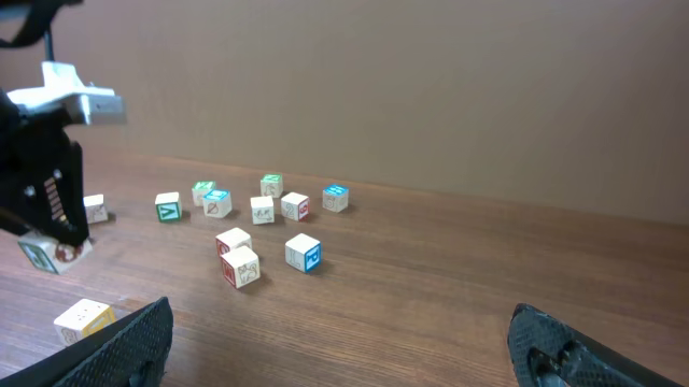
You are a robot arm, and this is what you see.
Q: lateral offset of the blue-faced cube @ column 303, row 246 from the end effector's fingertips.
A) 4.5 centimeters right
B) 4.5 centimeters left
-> B
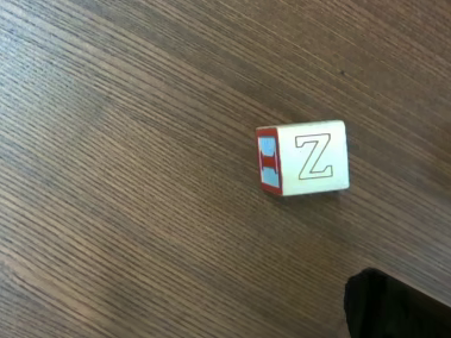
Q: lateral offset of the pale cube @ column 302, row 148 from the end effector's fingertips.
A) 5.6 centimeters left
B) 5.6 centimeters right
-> B
